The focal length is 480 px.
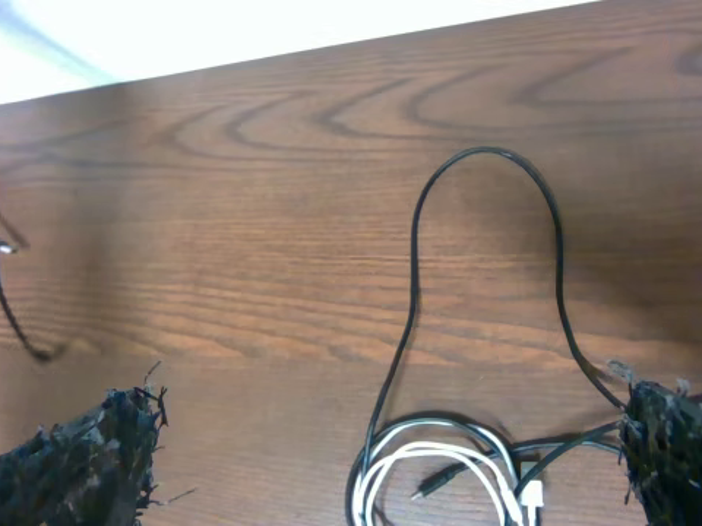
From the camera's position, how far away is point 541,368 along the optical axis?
1.096 ft

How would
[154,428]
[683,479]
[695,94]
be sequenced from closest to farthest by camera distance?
[683,479]
[154,428]
[695,94]

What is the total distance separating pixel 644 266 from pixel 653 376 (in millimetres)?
80

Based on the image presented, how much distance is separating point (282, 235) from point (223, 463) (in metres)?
0.203

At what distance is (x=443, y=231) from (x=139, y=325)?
0.304 meters

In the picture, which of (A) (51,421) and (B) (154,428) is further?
(A) (51,421)

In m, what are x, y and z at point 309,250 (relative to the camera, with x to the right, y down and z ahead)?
(-0.037, -0.011, 0.437)

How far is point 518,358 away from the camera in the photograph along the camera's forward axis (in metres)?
0.342

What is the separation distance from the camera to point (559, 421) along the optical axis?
31.8cm

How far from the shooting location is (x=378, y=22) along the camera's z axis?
49.6 centimetres

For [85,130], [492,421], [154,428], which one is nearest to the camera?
[154,428]

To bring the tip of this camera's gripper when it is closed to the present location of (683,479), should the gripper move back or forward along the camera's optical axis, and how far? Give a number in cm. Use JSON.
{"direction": "back", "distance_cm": 2.7}

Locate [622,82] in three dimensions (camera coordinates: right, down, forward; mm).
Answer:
(236, -157, 396)

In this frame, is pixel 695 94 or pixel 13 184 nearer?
pixel 695 94

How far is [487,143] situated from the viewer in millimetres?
418

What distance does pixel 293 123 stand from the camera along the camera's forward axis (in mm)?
504

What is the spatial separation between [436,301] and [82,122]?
0.528m

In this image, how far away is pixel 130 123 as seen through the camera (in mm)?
594

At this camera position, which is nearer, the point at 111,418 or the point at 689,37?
the point at 111,418

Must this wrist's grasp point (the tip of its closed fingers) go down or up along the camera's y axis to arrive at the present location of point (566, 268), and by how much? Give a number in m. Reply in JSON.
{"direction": "up", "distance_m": 0.030}

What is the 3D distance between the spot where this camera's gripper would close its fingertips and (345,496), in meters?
0.287

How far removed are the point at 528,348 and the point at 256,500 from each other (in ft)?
0.777

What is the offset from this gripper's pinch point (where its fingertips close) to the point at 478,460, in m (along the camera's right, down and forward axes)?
(0.084, 0.104, 0.230)

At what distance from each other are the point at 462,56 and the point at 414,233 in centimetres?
19.7

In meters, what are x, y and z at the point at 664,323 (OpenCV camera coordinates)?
(0.219, 0.042, 0.318)

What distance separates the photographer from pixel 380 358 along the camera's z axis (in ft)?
1.238

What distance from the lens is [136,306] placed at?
18.88 inches
